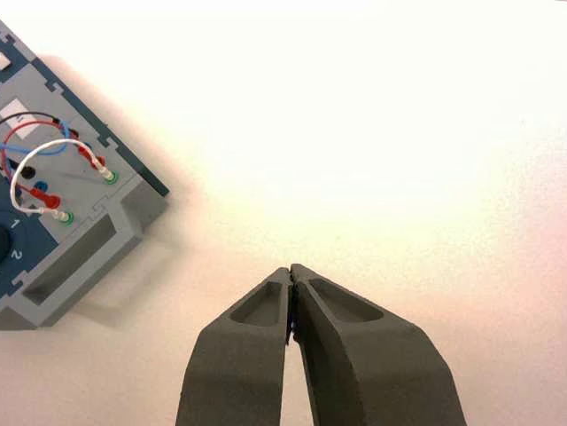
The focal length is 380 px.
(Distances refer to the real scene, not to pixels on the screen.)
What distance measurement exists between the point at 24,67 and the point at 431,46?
48.2cm

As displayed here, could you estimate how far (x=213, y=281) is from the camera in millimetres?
409

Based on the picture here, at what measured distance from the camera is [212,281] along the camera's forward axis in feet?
1.34

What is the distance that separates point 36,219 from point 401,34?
1.548 ft

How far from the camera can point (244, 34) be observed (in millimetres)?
497

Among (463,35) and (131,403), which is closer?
(131,403)

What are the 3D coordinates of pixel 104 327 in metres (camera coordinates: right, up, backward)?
(-0.195, -0.124, -0.402)

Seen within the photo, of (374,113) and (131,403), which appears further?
(374,113)

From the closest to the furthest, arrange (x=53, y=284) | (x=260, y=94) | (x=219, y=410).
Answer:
1. (x=219, y=410)
2. (x=53, y=284)
3. (x=260, y=94)

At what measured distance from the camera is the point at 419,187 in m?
0.42

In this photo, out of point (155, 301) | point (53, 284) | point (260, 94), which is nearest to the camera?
point (53, 284)

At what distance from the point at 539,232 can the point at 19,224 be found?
527mm

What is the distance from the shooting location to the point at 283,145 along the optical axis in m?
0.45

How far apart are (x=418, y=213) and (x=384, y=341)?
1.182 ft

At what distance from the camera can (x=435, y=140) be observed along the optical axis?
44.0 cm

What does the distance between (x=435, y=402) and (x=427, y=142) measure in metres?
0.41

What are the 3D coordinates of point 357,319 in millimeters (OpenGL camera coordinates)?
(18, -26, -93)

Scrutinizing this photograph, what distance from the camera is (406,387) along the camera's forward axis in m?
0.07

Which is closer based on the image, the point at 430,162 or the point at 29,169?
the point at 29,169

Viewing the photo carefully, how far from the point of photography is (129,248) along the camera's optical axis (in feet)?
1.14

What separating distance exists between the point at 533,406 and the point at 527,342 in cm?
5.7

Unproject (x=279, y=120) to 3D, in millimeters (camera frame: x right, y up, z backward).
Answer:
(-5, 113, -459)

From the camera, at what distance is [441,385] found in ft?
0.23
